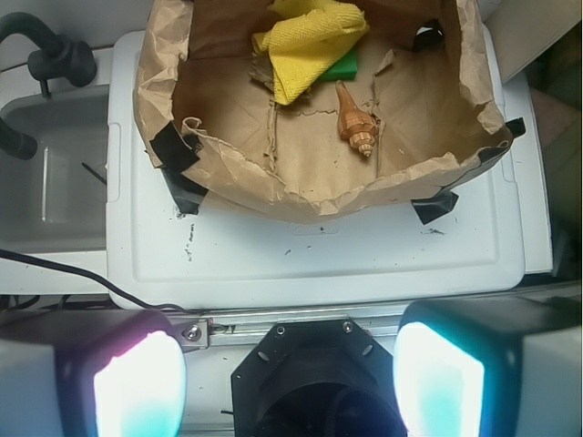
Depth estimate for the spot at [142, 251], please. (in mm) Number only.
296
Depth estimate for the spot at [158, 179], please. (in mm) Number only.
302
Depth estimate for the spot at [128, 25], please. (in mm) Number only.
305
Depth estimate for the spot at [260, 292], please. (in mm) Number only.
286
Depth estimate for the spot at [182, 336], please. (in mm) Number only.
274
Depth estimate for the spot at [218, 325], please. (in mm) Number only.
285
